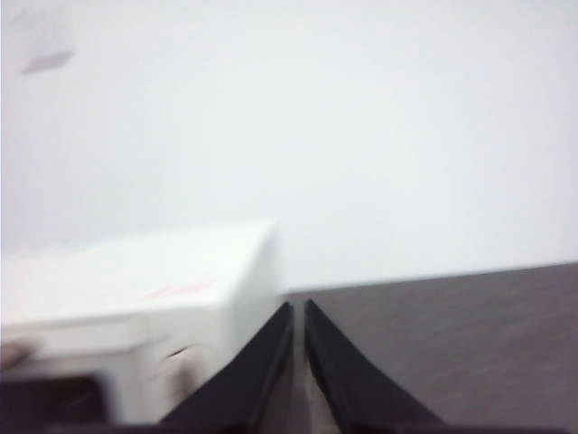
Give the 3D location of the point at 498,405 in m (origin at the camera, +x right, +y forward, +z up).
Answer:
(0.210, 0.426, -0.198)

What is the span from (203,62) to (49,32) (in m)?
0.271

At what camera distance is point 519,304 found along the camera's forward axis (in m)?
0.620

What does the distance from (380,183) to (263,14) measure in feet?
1.134

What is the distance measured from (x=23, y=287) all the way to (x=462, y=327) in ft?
1.747

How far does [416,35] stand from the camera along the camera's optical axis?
66.3 centimetres

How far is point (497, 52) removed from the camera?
662mm

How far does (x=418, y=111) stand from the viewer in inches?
27.23

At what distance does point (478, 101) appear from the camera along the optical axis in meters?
0.682

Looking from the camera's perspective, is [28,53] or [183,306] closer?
[183,306]

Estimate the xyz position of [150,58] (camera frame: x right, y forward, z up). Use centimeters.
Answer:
(-24.8, 69.7, 26.8)

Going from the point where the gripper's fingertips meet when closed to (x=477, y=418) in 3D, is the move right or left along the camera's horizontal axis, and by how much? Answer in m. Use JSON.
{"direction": "right", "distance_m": 0.182}

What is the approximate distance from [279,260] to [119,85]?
0.420 meters

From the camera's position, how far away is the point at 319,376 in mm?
86

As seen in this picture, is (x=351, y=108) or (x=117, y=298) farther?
(x=351, y=108)

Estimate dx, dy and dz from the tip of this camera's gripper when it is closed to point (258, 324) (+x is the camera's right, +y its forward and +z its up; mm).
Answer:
(-35, 243, -68)

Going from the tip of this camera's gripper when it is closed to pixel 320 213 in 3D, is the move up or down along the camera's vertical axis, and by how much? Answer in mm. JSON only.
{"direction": "up", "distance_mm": 33}

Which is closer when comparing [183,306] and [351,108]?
[183,306]

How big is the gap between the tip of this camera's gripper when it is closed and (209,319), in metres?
0.176

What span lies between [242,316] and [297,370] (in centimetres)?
25.3

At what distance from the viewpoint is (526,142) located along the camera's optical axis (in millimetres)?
692

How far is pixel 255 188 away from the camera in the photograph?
741mm

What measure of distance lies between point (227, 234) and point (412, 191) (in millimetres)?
401

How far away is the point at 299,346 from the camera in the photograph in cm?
58.7

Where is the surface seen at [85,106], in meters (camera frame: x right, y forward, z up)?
(-0.373, 0.724, 0.194)

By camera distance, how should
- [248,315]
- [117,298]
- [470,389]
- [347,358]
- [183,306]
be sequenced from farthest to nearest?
[470,389] → [248,315] → [117,298] → [183,306] → [347,358]

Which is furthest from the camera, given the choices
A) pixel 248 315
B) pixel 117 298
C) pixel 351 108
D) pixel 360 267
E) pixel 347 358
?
pixel 360 267
